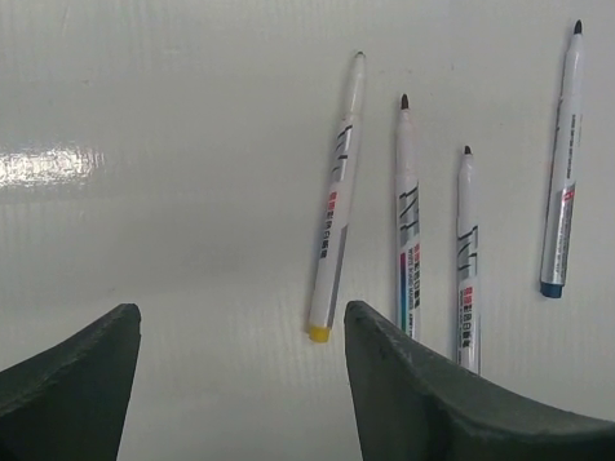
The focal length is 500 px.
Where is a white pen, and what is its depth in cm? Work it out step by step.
Pixel: (344, 159)
Endpoints: (316, 342), (361, 52)
Apparent size = √((361 − 316)² + (342 − 52)²) = 293 px
True size ≈ 13.0 cm
Depth = focal length × true size ÷ apparent size = 500 × 13.0 ÷ 293 = 22.2 cm
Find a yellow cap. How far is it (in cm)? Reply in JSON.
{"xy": [318, 333], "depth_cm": 22.7}
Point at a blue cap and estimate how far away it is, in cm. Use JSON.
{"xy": [551, 291], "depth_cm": 24.9}
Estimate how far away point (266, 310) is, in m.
0.227
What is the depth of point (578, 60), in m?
0.239
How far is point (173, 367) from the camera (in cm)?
22.2
